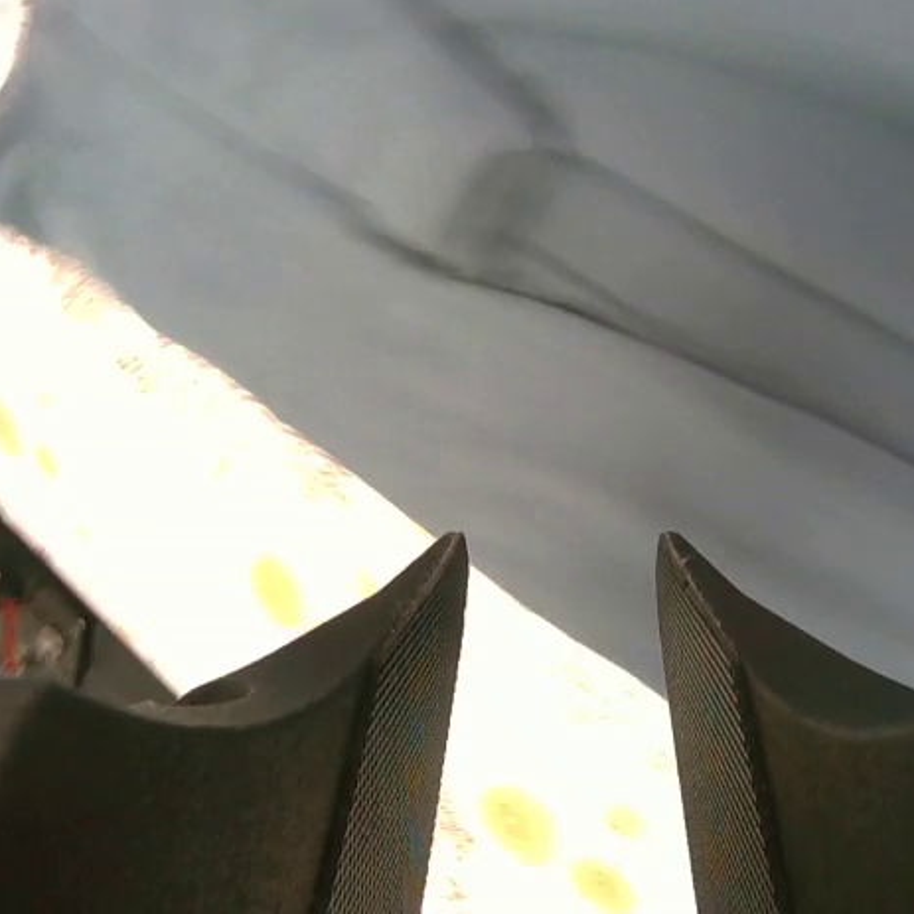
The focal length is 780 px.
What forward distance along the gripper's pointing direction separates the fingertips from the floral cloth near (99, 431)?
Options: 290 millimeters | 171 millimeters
171 millimeters
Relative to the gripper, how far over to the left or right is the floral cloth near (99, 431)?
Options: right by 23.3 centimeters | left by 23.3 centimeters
left by 23.3 centimeters
